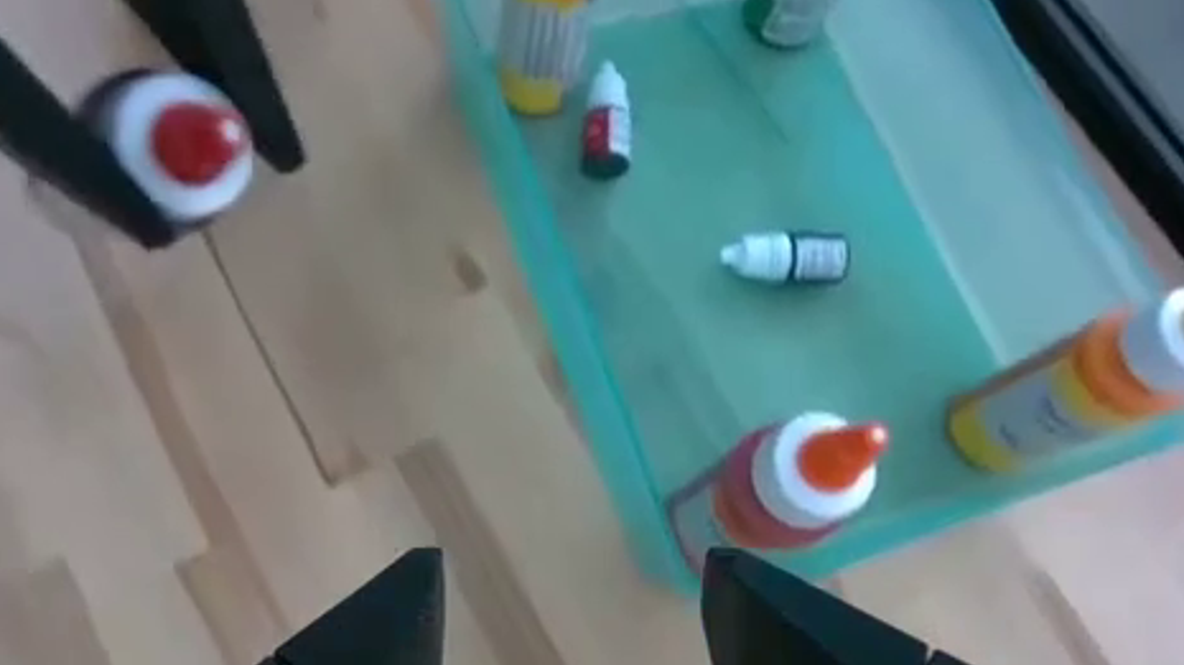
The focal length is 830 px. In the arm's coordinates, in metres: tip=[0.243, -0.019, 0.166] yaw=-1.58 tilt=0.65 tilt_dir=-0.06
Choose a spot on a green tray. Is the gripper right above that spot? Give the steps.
Green tray: pixel (877, 136)
Where the gripper would land: (524, 659)
Offset right in the image ≈ 0.153 m
Offset up in the image ≈ 0.216 m
Image right, in the arm's axes = (cos(yaw), sin(yaw)) = (cos(-1.58), sin(-1.58)) = (-0.009, -1.000)
Image up, in the arm's axes = (-sin(yaw), cos(yaw)) = (1.000, -0.009)
Move = offset right × image right + offset up × image up = 0.153 × (-0.009, -1.000) + 0.216 × (1.000, -0.009) = (0.215, -0.155) m
Target = tip + move = (0.243, -0.019) + (0.215, -0.155) = (0.458, -0.174) m
Length of the move = √(0.215² + (-0.155)²) = 0.265 m
Lined up (within 0.02 m)? 0.265 ≥ 0.02, so no
